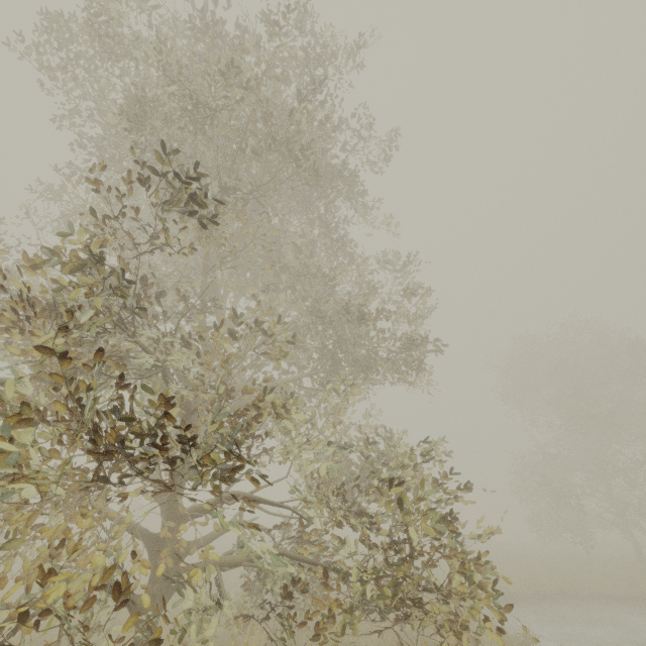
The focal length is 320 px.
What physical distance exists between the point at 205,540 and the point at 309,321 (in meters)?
5.02

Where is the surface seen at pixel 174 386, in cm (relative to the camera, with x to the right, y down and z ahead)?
(-232, 98, 502)

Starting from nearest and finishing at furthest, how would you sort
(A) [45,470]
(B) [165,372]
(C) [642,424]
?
(A) [45,470]
(B) [165,372]
(C) [642,424]

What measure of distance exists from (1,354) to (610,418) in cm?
3006

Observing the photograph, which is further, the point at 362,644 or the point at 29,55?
the point at 362,644

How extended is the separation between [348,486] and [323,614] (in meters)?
4.54

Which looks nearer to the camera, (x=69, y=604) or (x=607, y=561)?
(x=69, y=604)

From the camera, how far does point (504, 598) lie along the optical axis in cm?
1504

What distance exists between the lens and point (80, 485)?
8.10ft

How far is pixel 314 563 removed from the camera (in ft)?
17.9

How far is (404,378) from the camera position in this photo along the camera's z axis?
799 centimetres

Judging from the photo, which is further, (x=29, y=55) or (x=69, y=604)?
(x=29, y=55)

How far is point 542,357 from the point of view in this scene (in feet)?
88.4

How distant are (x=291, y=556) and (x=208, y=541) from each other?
1706 millimetres

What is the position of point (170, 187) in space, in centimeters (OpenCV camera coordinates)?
(-154, -137, 325)

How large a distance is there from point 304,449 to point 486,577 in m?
2.91

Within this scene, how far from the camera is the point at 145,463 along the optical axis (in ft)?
12.7

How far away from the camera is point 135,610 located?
5031 millimetres

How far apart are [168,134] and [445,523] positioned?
802 centimetres

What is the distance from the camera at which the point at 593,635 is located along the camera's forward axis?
447 inches

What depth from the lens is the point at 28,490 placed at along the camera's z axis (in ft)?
6.57

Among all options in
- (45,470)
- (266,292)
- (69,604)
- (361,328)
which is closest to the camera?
(69,604)

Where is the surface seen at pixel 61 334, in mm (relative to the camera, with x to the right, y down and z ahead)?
(-1845, 82, 2275)
